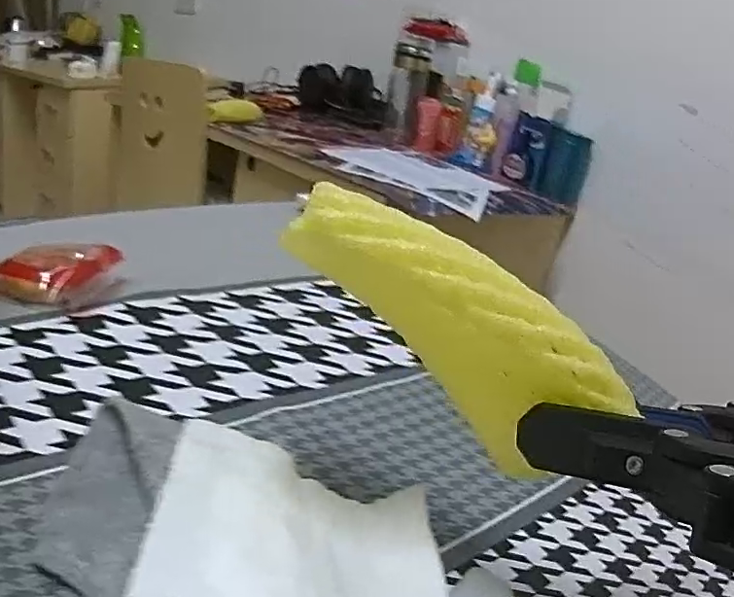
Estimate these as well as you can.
direct distance the red packet at (x=54, y=265)–the grey cloth at (x=106, y=502) (millimetres): 198
depth reading for the grey cloth at (x=106, y=502) (millimetres): 178
depth excess of the red packet at (x=54, y=265) over the spot at (x=256, y=540) (millimetres): 168
camera range to the white tissue at (x=291, y=588) (millimetres): 144
depth reading for the spot at (x=656, y=186) (millimetres): 1054
depth at the spot at (x=541, y=118) (millimetres): 1151
spatial distance the white tissue at (x=291, y=588) to the spot at (x=353, y=276) (millimetres): 84
